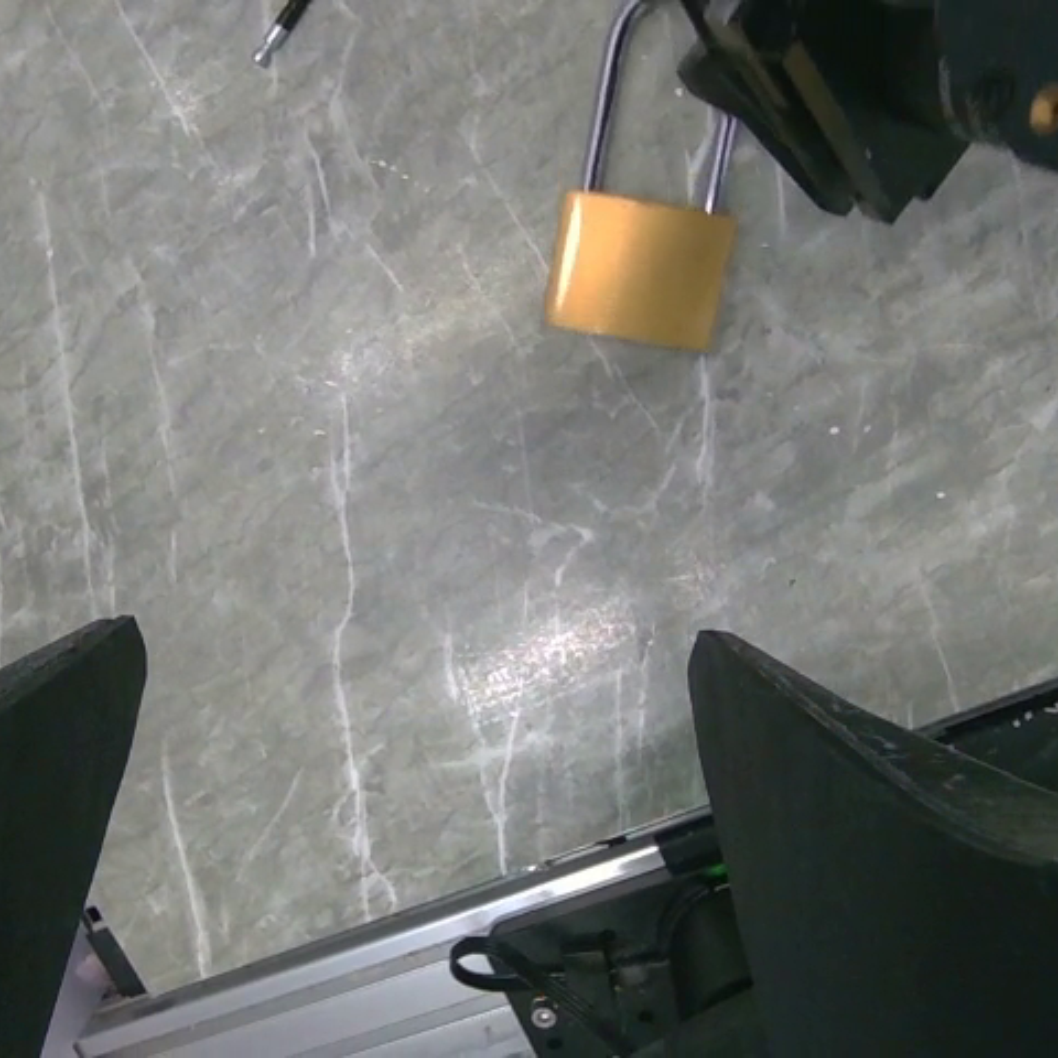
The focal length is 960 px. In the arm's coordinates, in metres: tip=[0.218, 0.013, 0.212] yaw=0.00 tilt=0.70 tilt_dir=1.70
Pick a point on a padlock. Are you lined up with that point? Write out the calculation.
Padlock: pixel (640, 270)
Going straight down, the gripper lands at: (499, 475)
Offset right in the picture ≈ 0.047 m
Offset up in the picture ≈ 0.071 m
Picture right, in the arm's axes = (cos(yaw), sin(yaw)) = (cos(0.00), sin(0.00)) = (1.000, 0.000)
Picture up, in the arm's axes = (-sin(yaw), cos(yaw)) = (0.000, 1.000)
Move = offset right * picture right + offset up * picture up = 0.047 * (1.000, 0.000) + 0.071 * (0.000, 1.000) = (0.047, 0.071) m
Target = tip + move = (0.218, 0.013) + (0.047, 0.071) = (0.265, 0.084) m
Length of the move = sqrt(0.047^2 + 0.071^2) = 0.085 m
Lined up (within 0.02 m)? 0.085 >= 0.02, so no
